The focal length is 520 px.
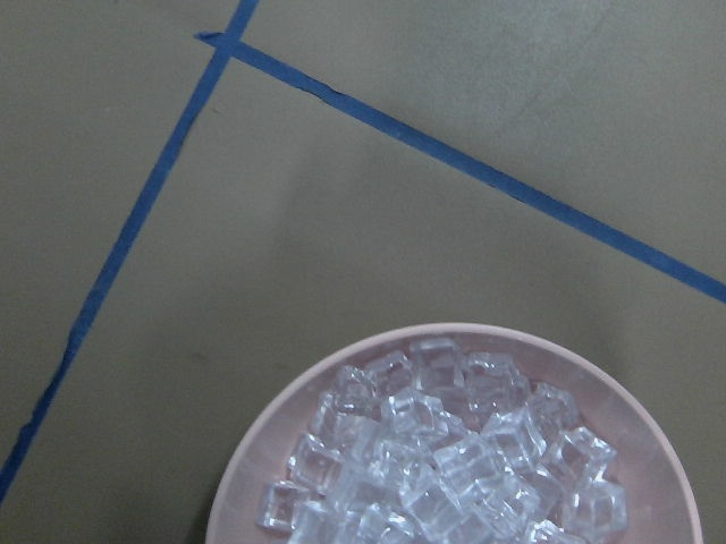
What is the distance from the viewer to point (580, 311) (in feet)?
1.01

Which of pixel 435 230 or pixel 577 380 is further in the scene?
pixel 435 230

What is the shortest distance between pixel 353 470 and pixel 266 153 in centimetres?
18.2

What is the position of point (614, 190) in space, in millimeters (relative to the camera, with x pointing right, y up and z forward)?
(146, 46, 306)

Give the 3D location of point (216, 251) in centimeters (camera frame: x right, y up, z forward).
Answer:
(-8.8, 1.1, 31.0)

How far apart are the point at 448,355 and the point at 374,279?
72 millimetres

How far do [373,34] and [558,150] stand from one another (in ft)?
0.42

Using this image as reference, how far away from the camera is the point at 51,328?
31.2cm

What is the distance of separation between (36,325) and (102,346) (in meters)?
0.04

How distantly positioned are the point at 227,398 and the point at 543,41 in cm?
28.0

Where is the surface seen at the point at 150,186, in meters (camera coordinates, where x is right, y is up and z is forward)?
(-0.126, 0.050, 0.310)

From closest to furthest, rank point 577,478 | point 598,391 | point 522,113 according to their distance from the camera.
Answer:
point 598,391 < point 577,478 < point 522,113

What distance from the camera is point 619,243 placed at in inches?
12.06

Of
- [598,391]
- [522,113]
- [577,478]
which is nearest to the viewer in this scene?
[598,391]

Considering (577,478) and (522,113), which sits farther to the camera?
(522,113)

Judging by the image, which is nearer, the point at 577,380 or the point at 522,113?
the point at 577,380

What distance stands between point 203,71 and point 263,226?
0.10 meters

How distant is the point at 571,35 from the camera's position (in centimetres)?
30.4

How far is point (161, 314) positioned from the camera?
31.1 cm

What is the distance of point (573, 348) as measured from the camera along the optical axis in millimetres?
308

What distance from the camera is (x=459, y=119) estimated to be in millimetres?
306

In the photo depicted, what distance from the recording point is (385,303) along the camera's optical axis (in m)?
0.31

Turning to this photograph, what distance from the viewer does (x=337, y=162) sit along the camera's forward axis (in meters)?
0.31
